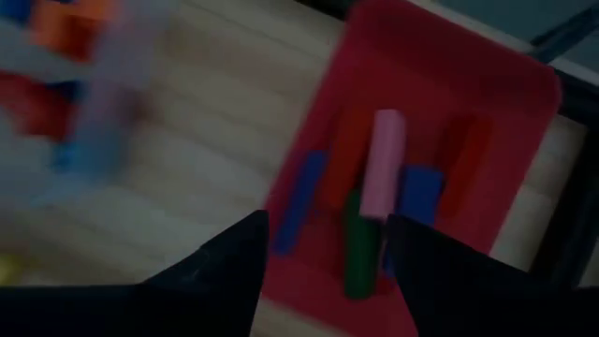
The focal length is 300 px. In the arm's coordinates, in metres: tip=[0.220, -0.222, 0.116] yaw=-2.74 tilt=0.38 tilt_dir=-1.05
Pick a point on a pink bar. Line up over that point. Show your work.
Pink bar: at (384, 164)
Where the gripper would land: (324, 198)
Offset right in the picture ≈ 0.038 m
Offset up in the picture ≈ 0.024 m
Picture right, in the arm's axes = (cos(yaw), sin(yaw)) = (cos(-2.74), sin(-2.74)) = (-0.920, -0.391)
Picture up, in the arm's axes = (-sin(yaw), cos(yaw)) = (0.391, -0.920)
Move = offset right * picture right + offset up * picture up = 0.038 * (-0.920, -0.391) + 0.024 * (0.391, -0.920) = (-0.026, -0.037) m
New position = tip + move = (0.220, -0.222) + (-0.026, -0.037) = (0.194, -0.259) m
Distance to move = sqrt((-0.026)^2 + (-0.037)^2) = 0.045 m
Lined up before the move (within 0.02 m)? 0.045 >= 0.02, so no
